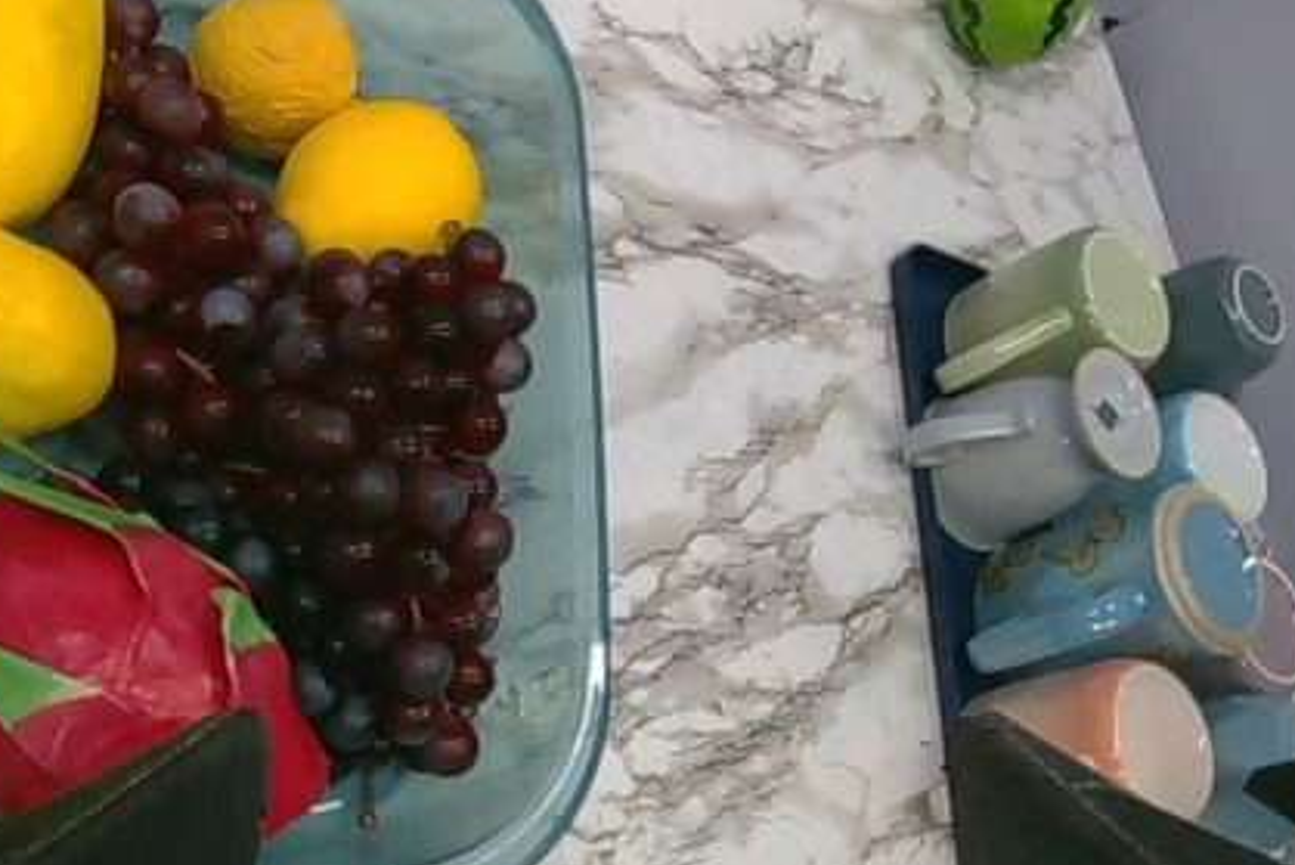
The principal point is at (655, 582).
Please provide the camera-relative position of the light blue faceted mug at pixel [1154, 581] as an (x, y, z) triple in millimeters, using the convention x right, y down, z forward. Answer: 225, -1, 547
